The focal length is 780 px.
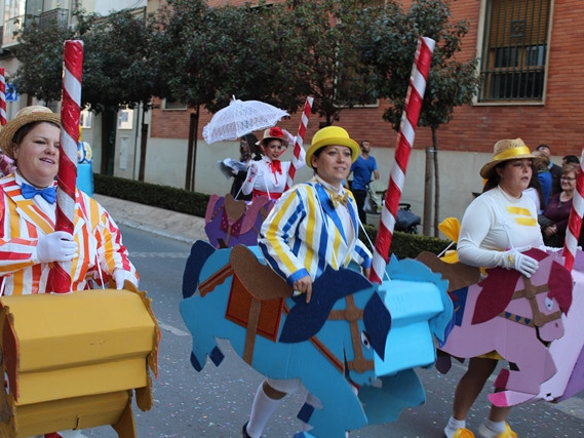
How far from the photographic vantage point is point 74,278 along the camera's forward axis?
308 centimetres

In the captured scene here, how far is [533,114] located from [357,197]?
3.30 meters

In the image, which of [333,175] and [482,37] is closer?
[333,175]

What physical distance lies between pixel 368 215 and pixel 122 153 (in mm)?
12880

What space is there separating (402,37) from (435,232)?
325cm

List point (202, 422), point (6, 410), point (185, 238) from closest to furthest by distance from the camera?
point (6, 410) → point (202, 422) → point (185, 238)

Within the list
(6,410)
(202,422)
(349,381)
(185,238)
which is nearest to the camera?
(6,410)

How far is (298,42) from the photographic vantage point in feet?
42.0

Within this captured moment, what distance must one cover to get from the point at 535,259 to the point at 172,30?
484 inches

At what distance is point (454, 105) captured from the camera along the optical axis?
11091mm

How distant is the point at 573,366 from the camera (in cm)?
435

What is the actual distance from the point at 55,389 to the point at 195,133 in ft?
50.5

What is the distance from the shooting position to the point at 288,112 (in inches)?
593

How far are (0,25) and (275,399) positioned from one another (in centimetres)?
3731

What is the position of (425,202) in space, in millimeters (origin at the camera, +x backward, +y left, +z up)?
(-11923, -2039, 251)

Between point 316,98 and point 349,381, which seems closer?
point 349,381

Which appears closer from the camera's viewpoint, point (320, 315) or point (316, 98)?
point (320, 315)

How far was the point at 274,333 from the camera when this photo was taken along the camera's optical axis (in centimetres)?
357

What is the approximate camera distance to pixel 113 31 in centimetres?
1875

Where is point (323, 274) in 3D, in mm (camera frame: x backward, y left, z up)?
(-3354, -137, -239)

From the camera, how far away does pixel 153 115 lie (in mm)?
23969

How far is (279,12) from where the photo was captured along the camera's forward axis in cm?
1350

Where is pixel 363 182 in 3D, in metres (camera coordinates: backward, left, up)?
(-13.96, -1.29, 0.66)
